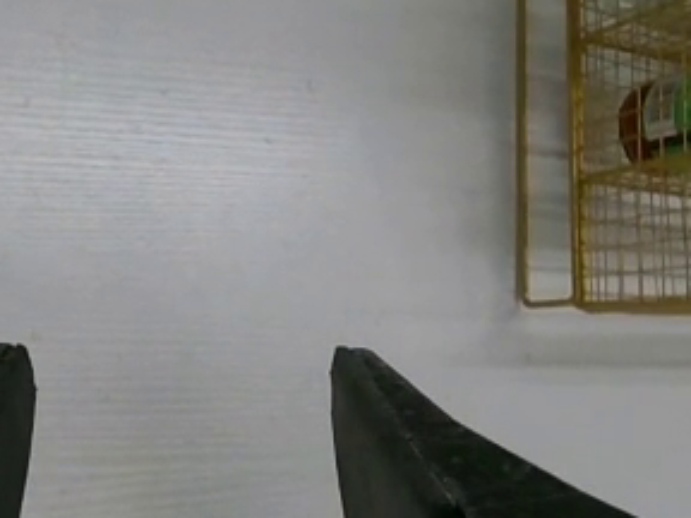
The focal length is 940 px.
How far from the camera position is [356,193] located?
0.478 metres

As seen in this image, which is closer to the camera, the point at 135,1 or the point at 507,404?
the point at 135,1

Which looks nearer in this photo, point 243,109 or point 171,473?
point 171,473

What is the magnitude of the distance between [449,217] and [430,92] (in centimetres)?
6.7

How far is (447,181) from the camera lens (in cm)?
50.9

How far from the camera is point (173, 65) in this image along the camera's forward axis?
429 mm

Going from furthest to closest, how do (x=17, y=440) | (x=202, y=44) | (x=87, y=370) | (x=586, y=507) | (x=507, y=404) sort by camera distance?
(x=507, y=404), (x=202, y=44), (x=87, y=370), (x=17, y=440), (x=586, y=507)

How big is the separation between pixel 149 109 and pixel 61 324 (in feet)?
0.349

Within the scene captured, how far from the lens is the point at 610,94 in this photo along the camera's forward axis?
0.566 m

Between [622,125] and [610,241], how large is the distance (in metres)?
0.072

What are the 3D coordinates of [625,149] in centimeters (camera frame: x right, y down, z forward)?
(15.0, -5.9, 53.4)

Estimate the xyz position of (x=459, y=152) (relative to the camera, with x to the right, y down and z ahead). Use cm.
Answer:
(5.9, -5.7, 51.5)

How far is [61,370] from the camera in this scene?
390mm

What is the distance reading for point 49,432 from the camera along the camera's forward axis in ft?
1.264

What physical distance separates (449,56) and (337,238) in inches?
4.91

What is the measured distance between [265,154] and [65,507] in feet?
0.612

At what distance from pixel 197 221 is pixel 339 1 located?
0.461 feet

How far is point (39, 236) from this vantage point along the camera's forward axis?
38.9cm

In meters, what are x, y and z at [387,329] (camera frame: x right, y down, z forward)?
(0.020, 0.036, 0.481)

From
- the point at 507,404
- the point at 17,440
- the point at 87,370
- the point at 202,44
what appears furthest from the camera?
the point at 507,404

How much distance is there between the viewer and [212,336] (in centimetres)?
42.9

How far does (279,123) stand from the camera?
0.456 metres

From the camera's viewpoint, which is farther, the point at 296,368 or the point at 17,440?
the point at 296,368
